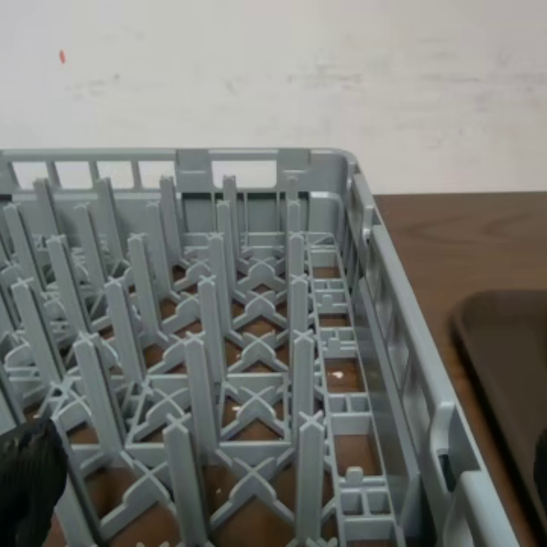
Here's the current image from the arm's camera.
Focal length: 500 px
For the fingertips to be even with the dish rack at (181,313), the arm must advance 26.1 cm.
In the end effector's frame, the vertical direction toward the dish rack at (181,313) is down.
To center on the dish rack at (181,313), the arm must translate left.
